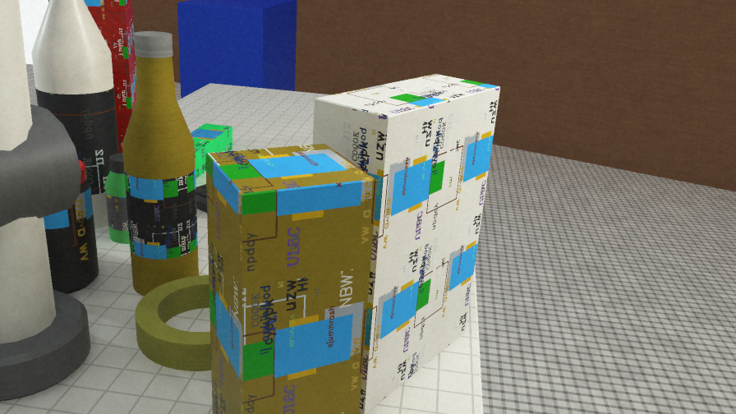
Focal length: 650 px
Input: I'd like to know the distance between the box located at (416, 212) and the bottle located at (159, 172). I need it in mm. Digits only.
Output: 236
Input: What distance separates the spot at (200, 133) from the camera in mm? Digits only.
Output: 955
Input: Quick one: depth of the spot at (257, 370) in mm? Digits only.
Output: 357
